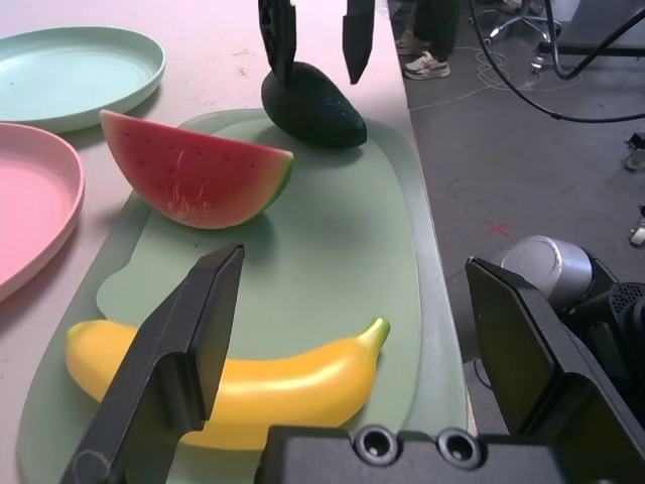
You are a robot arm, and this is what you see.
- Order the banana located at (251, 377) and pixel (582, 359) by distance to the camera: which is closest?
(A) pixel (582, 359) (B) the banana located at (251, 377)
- A
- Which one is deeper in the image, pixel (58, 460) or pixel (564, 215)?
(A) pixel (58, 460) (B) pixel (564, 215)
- B
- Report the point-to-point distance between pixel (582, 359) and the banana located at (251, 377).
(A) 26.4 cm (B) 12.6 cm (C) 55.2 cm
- B
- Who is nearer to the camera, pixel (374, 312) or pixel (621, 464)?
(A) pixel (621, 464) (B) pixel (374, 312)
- A
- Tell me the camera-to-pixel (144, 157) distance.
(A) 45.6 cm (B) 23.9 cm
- B
